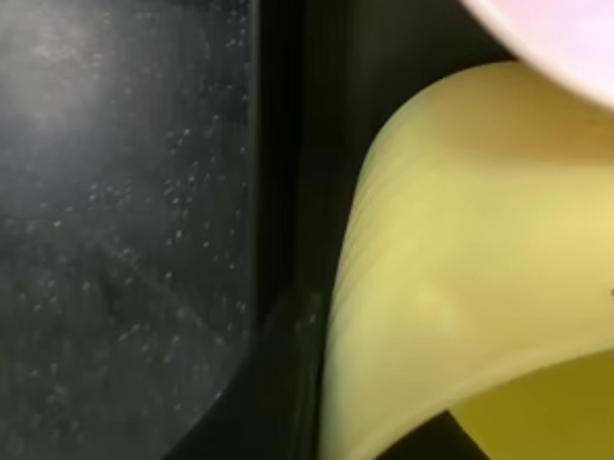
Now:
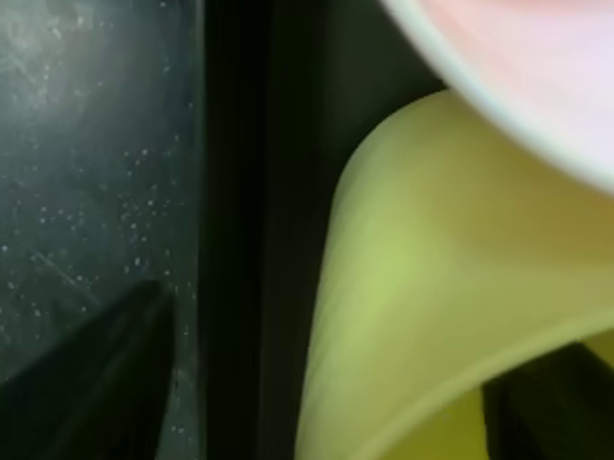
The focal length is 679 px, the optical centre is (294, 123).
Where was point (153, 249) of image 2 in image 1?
[193, 223]
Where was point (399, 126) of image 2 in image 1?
[419, 99]
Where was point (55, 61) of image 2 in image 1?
[106, 50]
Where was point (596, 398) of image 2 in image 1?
on the gripper
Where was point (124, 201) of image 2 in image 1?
[167, 178]
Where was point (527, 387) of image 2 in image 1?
on the gripper
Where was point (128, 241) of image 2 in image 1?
[170, 215]
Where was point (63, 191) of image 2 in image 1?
[112, 169]
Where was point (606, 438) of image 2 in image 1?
on the gripper
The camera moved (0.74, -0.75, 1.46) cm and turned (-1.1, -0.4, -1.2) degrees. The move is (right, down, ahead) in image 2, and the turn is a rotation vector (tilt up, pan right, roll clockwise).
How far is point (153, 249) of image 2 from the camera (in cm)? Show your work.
Same point in image 1: (193, 223)
Lens distortion: small
With the camera's turn undone = (193, 223) rotated by (1.1, 0.4, 1.2) degrees = (196, 208)
Shift in x = 196 - 153 = 43 px
Pixels from centre = 196 - 294 = -98 px
Depth = (focal length * move right - pixels from centre * move ahead) / shift = (679 * 0.74 - (-98) * 1.46) / 43 = (502.46 - (-143.08)) / 43 = 645.54 / 43 = 15.0 cm
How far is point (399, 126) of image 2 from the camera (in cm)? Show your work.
Same point in image 1: (419, 99)
Lens distortion: small
With the camera's turn undone = (419, 99) rotated by (1.1, 0.4, 1.2) degrees = (425, 89)
Shift in y = 89 - 126 = -37 px
Pixels from centre = 89 - 123 = -34 px
Depth = (focal length * move down - pixels from centre * move ahead) / shift = (679 * (-0.75) - (-34) * 1.46) / (-37) = (-509.25 - (-49.64)) / (-37) = -459.61 / (-37) = 12.4 cm
